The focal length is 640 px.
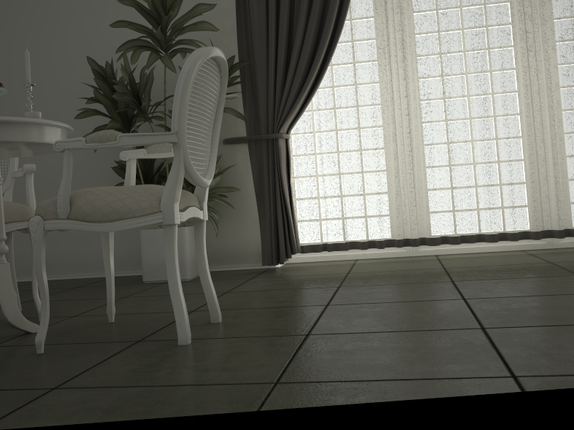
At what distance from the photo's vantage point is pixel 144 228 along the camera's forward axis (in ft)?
16.2

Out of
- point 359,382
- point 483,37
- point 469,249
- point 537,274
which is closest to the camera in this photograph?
point 359,382

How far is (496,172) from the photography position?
4469 mm

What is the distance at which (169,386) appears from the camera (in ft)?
5.66

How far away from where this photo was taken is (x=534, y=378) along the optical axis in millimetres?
1558

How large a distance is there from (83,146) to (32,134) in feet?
0.89

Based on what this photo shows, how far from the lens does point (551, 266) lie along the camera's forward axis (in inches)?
145

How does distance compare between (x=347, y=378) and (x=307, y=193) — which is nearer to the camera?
(x=347, y=378)

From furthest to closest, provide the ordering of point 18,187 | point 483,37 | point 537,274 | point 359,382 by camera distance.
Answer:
point 18,187 → point 483,37 → point 537,274 → point 359,382

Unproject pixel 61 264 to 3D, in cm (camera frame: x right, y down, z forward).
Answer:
(-175, 38, 506)

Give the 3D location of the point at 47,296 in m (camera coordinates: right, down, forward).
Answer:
(-0.83, 0.28, 2.27)

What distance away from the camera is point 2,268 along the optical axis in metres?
2.57

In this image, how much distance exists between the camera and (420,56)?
447cm

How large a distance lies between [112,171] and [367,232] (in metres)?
2.00

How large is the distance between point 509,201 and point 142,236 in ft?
8.17

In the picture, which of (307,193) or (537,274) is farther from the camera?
(307,193)

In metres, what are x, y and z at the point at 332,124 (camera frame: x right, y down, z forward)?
(0.33, -0.65, 4.62)

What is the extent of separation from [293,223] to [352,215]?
0.46 metres

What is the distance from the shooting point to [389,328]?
2259 millimetres

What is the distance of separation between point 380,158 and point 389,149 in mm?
93

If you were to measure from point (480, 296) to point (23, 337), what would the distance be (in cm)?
189

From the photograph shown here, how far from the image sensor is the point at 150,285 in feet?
13.7
